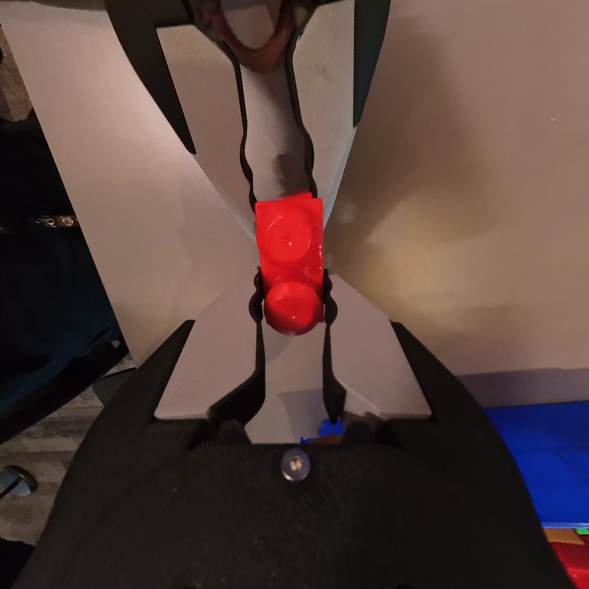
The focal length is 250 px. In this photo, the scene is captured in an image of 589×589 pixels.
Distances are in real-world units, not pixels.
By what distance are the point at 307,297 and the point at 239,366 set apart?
0.04m

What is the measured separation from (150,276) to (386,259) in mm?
217

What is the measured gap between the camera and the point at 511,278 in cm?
19.9

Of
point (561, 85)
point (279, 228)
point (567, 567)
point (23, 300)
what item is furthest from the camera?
point (23, 300)

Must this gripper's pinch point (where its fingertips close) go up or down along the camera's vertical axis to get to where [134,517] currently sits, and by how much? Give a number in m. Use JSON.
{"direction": "down", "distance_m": 0.053}

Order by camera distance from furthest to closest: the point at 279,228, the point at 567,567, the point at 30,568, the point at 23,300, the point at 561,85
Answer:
the point at 23,300 → the point at 567,567 → the point at 561,85 → the point at 279,228 → the point at 30,568

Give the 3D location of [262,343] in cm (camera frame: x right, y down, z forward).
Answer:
(-1.1, 1.7, 8.4)

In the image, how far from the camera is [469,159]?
17.9 centimetres

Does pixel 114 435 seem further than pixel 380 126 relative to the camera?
No

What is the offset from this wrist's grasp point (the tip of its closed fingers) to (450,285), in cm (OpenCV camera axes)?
(13.0, 0.7, 5.4)

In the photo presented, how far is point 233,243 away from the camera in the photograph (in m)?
0.22

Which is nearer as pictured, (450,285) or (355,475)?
(355,475)

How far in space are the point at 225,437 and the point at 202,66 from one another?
0.13m

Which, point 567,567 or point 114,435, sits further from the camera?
point 567,567

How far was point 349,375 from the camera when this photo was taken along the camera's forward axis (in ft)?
0.24

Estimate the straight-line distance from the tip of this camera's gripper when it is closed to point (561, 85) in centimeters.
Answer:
21.2

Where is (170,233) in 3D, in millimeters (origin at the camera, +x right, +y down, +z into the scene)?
(-112, -55, 222)

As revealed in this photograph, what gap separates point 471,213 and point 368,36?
0.15 metres

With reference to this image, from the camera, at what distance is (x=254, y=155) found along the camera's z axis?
0.20 m

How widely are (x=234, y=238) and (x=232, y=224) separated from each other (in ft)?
0.04

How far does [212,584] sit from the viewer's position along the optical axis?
0.119ft

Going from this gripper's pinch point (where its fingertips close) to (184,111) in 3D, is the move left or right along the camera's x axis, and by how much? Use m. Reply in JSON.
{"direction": "left", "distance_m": 0.046}

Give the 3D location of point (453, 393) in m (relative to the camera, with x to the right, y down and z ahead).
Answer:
(0.044, 0.027, 0.068)

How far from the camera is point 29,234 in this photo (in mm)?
285

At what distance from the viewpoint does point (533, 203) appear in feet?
0.60

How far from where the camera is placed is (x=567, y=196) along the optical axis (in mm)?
178

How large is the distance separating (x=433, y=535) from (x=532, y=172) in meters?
0.24
